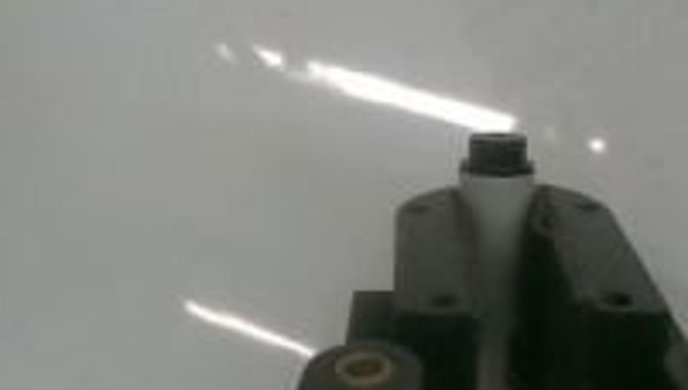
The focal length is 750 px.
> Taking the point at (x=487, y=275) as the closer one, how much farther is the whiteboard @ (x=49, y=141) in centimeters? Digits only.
10.1
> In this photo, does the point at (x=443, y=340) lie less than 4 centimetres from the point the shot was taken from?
Nope.
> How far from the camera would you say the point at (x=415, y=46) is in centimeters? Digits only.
16.9
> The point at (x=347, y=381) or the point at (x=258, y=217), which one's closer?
point at (x=347, y=381)
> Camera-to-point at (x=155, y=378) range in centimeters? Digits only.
18.4
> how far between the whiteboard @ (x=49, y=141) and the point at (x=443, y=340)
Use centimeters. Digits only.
15.5
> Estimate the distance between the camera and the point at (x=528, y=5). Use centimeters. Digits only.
16.0
